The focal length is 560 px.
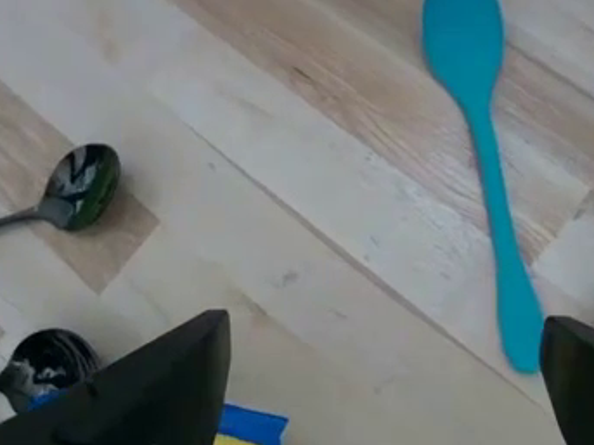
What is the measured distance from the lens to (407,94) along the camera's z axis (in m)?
0.261

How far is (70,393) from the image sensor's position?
72mm

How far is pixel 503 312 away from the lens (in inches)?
9.04

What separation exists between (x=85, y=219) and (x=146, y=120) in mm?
58

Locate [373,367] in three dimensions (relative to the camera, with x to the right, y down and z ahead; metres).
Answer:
(0.033, 0.063, 0.239)

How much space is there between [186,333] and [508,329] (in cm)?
17.3

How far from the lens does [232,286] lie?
26.0cm

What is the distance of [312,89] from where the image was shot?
0.893ft

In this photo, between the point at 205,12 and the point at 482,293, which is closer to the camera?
the point at 482,293

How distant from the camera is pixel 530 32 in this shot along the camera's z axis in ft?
0.835

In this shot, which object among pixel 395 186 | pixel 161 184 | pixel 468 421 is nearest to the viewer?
pixel 468 421

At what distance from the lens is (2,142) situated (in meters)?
0.303

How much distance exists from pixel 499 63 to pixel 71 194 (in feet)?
0.667

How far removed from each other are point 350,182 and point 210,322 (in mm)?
169

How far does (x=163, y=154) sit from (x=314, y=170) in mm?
76

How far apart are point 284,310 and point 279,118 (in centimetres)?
9.1

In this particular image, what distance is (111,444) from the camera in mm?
63

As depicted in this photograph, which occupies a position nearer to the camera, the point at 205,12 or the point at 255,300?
the point at 255,300

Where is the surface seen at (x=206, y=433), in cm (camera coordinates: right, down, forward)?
(-1.5, 3.5, 9.4)

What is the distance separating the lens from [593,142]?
238 mm

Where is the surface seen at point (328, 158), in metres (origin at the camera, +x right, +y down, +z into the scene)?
(0.015, -0.030, 0.263)

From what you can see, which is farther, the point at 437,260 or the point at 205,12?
the point at 205,12

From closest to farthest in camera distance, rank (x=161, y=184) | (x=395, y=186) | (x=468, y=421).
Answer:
(x=468, y=421), (x=395, y=186), (x=161, y=184)
